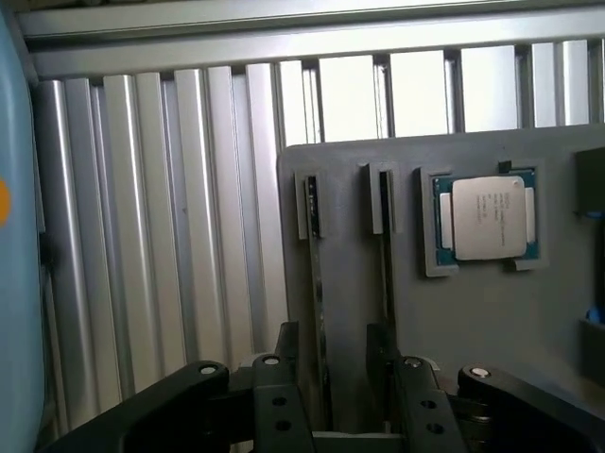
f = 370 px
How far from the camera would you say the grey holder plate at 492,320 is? Maybe 0.205 m.
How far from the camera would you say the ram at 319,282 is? Maybe 0.203 m.
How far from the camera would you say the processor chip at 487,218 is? Maybe 0.188 m.
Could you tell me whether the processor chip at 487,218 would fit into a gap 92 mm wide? yes
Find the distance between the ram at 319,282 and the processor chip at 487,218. I get 0.092 m.
